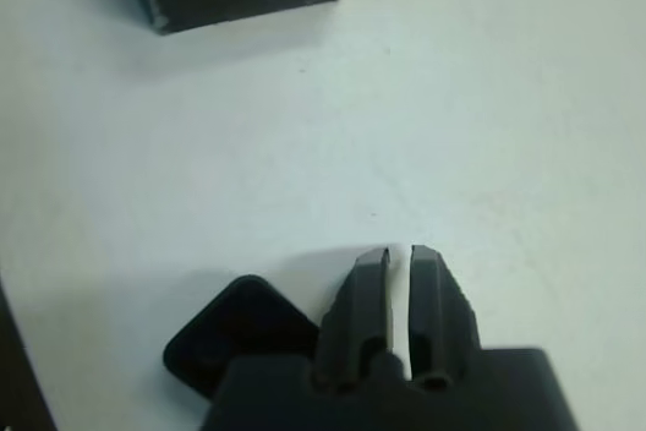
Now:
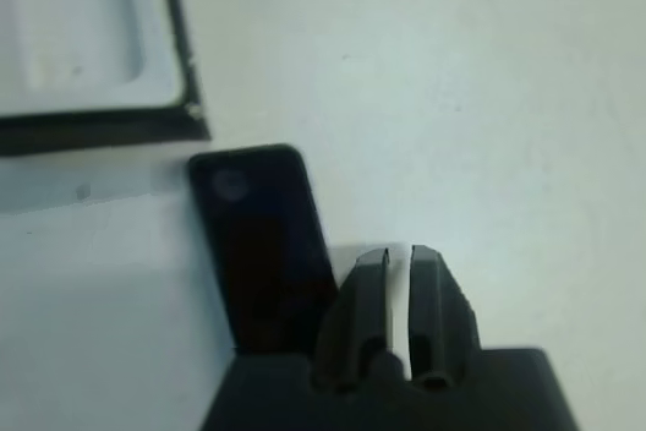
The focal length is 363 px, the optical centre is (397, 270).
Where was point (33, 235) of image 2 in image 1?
out of view
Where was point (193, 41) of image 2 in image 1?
[25, 333]
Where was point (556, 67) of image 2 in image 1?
[469, 234]
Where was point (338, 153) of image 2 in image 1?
hidden
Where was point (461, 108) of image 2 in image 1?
hidden
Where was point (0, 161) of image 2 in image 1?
out of view
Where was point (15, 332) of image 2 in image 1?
out of view
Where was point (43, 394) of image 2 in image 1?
out of view
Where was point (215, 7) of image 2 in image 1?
[48, 285]
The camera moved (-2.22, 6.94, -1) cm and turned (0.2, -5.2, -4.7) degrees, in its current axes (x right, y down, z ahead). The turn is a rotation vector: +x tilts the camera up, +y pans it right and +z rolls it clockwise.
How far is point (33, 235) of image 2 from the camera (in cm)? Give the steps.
Same point in image 1: out of view, so can't triangulate
Depth ≈ 8.6 cm
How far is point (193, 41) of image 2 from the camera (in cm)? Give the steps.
Same point in image 1: (25, 333)
Lens distortion: too large to triangulate
Depth ≈ 9.7 cm
